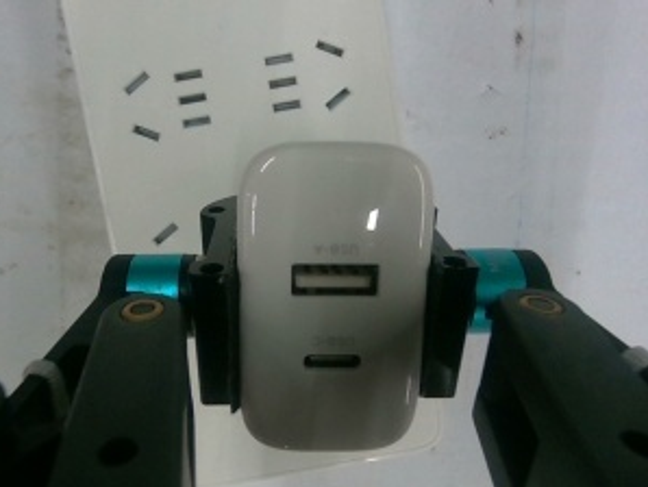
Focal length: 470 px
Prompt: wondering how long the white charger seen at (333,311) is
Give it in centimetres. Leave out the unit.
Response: 6.0

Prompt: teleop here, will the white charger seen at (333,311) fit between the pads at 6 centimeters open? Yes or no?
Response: yes

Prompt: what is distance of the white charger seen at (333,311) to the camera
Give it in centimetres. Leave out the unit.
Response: 9.0

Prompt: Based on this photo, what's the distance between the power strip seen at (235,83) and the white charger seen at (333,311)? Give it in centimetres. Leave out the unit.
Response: 7.4

